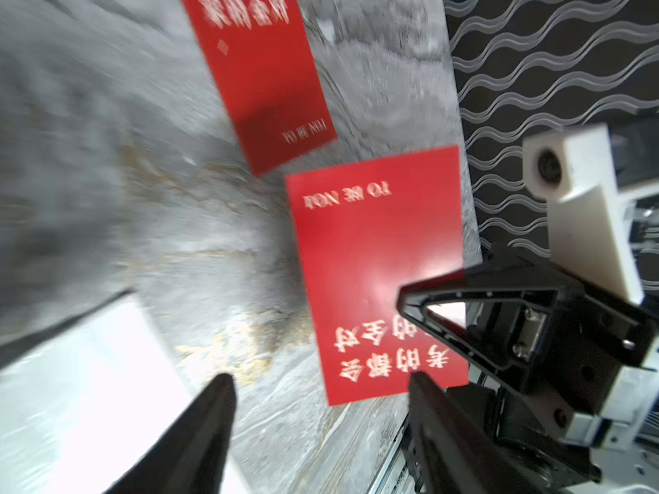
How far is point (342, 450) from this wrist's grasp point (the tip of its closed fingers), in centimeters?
21.1

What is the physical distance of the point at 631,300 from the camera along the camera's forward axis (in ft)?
0.466

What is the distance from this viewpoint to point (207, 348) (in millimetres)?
172

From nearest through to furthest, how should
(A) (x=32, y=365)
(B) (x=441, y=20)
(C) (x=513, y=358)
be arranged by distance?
1. (A) (x=32, y=365)
2. (C) (x=513, y=358)
3. (B) (x=441, y=20)

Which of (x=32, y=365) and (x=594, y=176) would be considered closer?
(x=32, y=365)

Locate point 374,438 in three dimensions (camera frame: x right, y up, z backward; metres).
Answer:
(0.047, -0.188, -0.301)

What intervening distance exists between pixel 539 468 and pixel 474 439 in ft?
1.053

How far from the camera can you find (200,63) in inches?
6.41

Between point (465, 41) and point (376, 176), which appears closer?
point (376, 176)

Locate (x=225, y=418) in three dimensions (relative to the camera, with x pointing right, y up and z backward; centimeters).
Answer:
(-3.3, -5.1, -9.0)

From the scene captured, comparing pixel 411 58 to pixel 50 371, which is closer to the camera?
pixel 50 371

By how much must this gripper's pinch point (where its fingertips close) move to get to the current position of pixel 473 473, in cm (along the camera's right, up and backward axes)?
(3.1, 0.2, 3.7)

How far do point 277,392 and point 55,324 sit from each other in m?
0.139

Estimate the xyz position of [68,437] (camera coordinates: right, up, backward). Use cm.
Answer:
(-11.3, -7.7, -12.1)

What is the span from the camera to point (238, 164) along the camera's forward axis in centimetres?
18.3

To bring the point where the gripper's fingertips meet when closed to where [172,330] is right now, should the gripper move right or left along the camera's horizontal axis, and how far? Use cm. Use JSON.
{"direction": "left", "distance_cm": 8.7}

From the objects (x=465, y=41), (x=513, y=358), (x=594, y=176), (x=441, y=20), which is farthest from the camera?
(x=465, y=41)

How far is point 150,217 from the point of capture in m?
0.148

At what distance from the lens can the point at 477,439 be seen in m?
0.067

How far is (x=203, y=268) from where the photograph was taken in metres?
0.169

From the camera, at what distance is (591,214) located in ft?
0.472

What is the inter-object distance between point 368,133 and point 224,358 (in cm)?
23.2

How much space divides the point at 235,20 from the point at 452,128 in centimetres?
37.5

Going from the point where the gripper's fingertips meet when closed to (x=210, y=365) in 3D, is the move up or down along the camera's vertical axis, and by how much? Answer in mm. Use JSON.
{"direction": "down", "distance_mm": 22}

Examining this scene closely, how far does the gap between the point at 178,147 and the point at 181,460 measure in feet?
0.477

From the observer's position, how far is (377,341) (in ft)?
0.587

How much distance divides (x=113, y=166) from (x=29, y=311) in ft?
0.227
